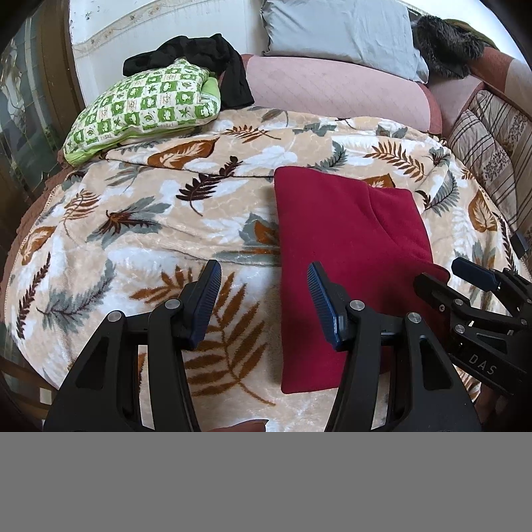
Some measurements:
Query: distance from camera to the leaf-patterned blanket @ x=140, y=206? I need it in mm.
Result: 312
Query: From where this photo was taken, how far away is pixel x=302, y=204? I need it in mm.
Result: 228
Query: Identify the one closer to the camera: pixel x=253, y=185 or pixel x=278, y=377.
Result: pixel x=278, y=377
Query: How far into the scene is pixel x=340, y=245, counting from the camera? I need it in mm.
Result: 192
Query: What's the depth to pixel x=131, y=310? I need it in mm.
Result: 187
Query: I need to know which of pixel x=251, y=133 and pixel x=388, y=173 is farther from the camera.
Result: pixel x=251, y=133
